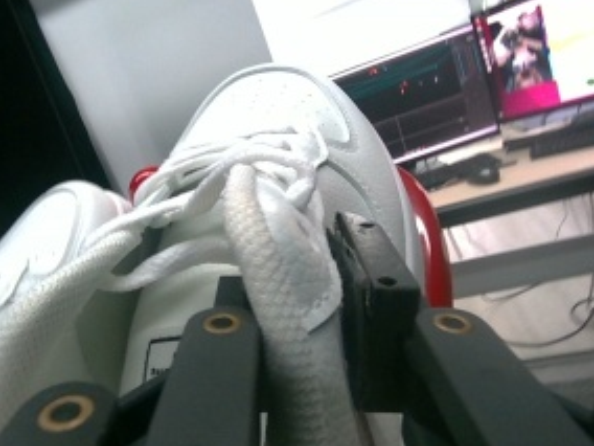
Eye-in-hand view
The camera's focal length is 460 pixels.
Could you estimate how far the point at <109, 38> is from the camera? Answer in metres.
1.46 m

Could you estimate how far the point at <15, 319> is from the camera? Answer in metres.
0.08 m

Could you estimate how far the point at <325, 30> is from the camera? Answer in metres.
1.58 m

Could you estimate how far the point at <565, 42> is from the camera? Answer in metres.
1.34 m

